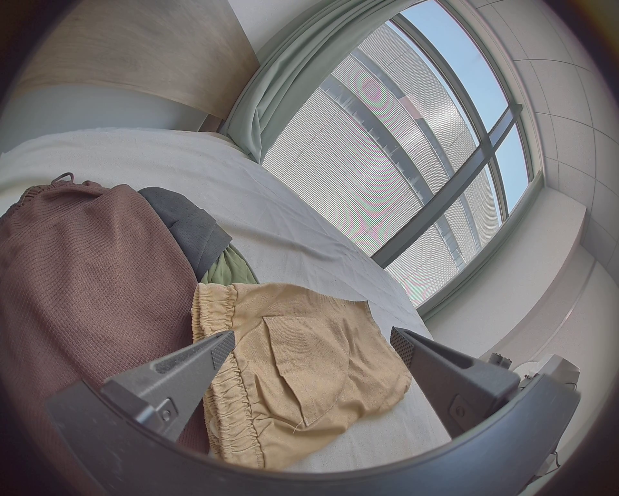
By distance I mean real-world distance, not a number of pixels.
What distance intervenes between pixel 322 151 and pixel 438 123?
1016 millimetres

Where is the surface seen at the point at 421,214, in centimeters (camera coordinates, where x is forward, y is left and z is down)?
(128.3, -98.2, -30.0)

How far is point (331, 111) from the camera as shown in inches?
34.62

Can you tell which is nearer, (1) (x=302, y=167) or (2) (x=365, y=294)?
(2) (x=365, y=294)

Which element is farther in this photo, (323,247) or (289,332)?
(323,247)

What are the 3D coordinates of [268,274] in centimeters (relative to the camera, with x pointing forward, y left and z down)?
(30.0, 7.5, 4.8)

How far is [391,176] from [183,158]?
1286 mm

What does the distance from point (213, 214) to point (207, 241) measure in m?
0.12

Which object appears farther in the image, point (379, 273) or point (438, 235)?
point (438, 235)

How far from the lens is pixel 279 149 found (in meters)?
0.97

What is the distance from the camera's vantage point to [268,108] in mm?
727

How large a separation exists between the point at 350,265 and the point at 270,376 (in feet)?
2.06

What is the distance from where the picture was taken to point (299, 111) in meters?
0.86

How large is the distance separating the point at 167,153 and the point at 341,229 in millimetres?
1197

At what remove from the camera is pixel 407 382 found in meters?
0.29

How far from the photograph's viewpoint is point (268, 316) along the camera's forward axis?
182 mm

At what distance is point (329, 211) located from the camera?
1235 millimetres

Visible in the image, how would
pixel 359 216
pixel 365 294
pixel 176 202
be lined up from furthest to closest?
1. pixel 359 216
2. pixel 365 294
3. pixel 176 202

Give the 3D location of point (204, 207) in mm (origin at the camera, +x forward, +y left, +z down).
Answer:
(285, 203, -78)

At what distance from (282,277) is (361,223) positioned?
1133mm

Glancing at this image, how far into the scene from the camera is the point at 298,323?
0.701ft

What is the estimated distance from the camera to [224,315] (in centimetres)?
12.5

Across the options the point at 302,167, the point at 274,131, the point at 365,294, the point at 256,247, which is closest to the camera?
the point at 256,247
